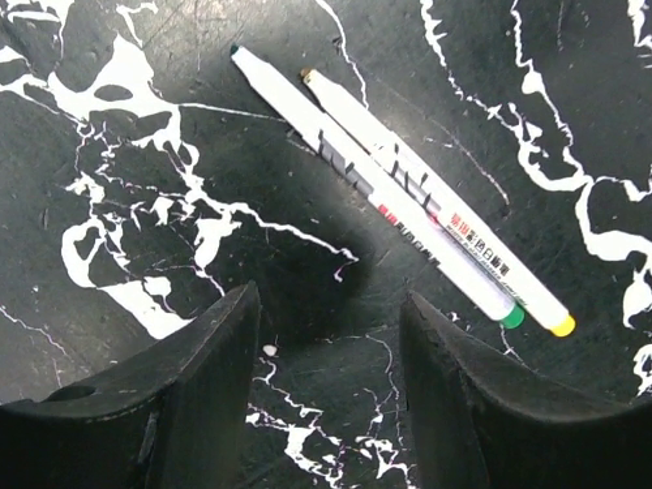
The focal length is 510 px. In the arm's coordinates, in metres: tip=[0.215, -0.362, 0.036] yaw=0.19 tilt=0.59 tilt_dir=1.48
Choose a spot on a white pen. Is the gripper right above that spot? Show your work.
White pen: pixel (317, 128)
Going straight down, the gripper lands at: (315, 271)
Offset right in the image ≈ 0.000 m
Offset up in the image ≈ 0.047 m
Image right, in the arm's axes = (cos(yaw), sin(yaw)) = (cos(0.19), sin(0.19)) = (0.982, 0.189)
Image up, in the arm's axes = (-sin(yaw), cos(yaw)) = (-0.189, 0.982)
Move = offset right × image right + offset up × image up = 0.000 × (0.982, 0.189) + 0.047 × (-0.189, 0.982) = (-0.009, 0.046) m
Goal = tip + move = (0.215, -0.362) + (-0.009, 0.046) = (0.206, -0.316) m
Distance to move = √((-0.009)² + 0.046²) = 0.047 m
Lined up (within 0.02 m)? 0.047 ≥ 0.02, so no
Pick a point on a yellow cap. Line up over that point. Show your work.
Yellow cap: pixel (569, 324)
Going straight down, the gripper lands at: (315, 271)
Offset right in the image ≈ 0.090 m
Offset up in the image ≈ -0.022 m
Image right, in the arm's axes = (cos(yaw), sin(yaw)) = (cos(0.19), sin(0.19)) = (0.982, 0.189)
Image up, in the arm's axes = (-sin(yaw), cos(yaw)) = (-0.189, 0.982)
Move = offset right × image right + offset up × image up = 0.090 × (0.982, 0.189) + (-0.022) × (-0.189, 0.982) = (0.093, -0.005) m
Goal = tip + move = (0.215, -0.362) + (0.093, -0.005) = (0.308, -0.367) m
Distance to move = √(0.093² + (-0.005)²) = 0.093 m
Lined up before moving (within 0.02 m)? 0.093 ≥ 0.02, so no
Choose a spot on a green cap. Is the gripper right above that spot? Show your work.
Green cap: pixel (514, 320)
Going straight down, the gripper lands at: (315, 271)
Offset right in the image ≈ 0.069 m
Offset up in the image ≈ -0.019 m
Image right, in the arm's axes = (cos(yaw), sin(yaw)) = (cos(0.19), sin(0.19)) = (0.982, 0.189)
Image up, in the arm's axes = (-sin(yaw), cos(yaw)) = (-0.189, 0.982)
Move = offset right × image right + offset up × image up = 0.069 × (0.982, 0.189) + (-0.019) × (-0.189, 0.982) = (0.071, -0.006) m
Goal = tip + move = (0.215, -0.362) + (0.071, -0.006) = (0.286, -0.368) m
Distance to move = √(0.071² + (-0.006)²) = 0.071 m
Lined up (within 0.02 m)? 0.071 ≥ 0.02, so no
